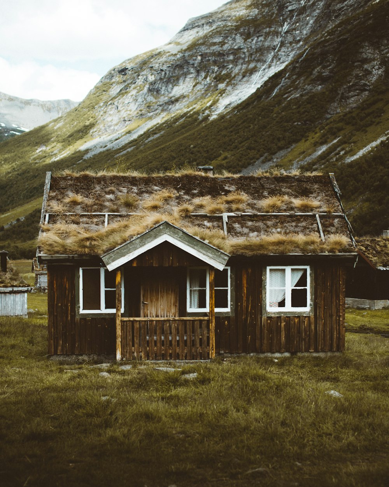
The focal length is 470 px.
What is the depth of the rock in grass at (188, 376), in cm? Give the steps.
Endpoints: (181, 377), (197, 375)
Physical span ≈ 37.4 cm
Apparent span = √((197 - 181)² + (377 - 375)²) = 16 px
Distance = focal length × physical span / apparent span = 470 × 37.4 / 16 = 1098.6 cm
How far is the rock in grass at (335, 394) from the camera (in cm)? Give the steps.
Endpoints: (326, 391), (342, 396)
Physical span ≈ 33.3 cm
Apparent span = √((342 - 326)² + (396 - 391)²) = 17 px
Distance = focal length × physical span / apparent span = 470 × 33.3 / 17 = 920.6 cm
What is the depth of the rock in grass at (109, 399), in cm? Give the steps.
Endpoints: (100, 398), (116, 400)
Physical span ≈ 29.9 cm
Apparent span = √((116 - 100)² + (400 - 398)²) = 16 px
Distance = focal length × physical span / apparent span = 470 × 29.9 / 16 = 878.3 cm
